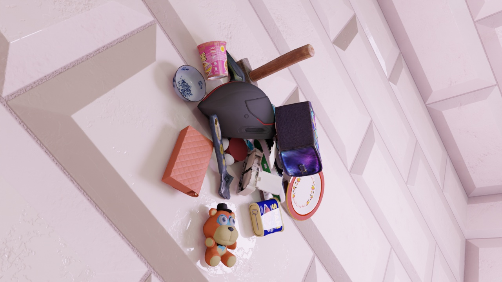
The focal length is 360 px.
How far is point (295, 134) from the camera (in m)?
1.119
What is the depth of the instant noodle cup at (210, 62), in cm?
116.1
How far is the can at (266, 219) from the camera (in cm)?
118.1
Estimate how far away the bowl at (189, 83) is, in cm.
107.6
